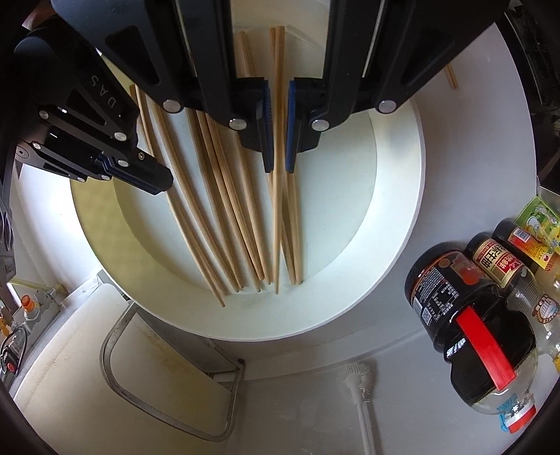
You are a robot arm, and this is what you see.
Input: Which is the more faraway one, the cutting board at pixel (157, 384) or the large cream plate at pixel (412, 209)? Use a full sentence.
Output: For the cutting board at pixel (157, 384) versus the large cream plate at pixel (412, 209), the deeper object is the cutting board.
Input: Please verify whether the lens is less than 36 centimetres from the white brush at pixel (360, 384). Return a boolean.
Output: true
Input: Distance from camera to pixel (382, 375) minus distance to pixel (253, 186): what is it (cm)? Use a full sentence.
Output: Along the depth axis, pixel (382, 375) lies beyond pixel (253, 186) by 2.9 centimetres.
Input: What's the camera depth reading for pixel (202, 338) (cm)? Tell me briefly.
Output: Pixel (202, 338) appears at a camera distance of 26.3 centimetres.
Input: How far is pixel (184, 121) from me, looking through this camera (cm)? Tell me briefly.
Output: The range from the camera to pixel (184, 121) is 15.6 centimetres.
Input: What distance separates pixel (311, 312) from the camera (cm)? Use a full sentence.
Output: In this image, the depth of pixel (311, 312) is roughly 17.5 centimetres.
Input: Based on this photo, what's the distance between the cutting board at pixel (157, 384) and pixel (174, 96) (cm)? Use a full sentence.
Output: Measured point to point, the cutting board at pixel (157, 384) and pixel (174, 96) are 26.5 centimetres apart.
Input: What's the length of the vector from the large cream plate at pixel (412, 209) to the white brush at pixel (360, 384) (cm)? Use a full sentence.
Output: Measured point to point, the large cream plate at pixel (412, 209) and the white brush at pixel (360, 384) are 22.7 centimetres apart.
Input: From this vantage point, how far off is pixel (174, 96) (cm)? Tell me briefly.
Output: From the lens, pixel (174, 96) is about 5.9 centimetres away.
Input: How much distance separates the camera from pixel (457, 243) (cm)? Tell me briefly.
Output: Pixel (457, 243) is at a depth of 22.3 centimetres.
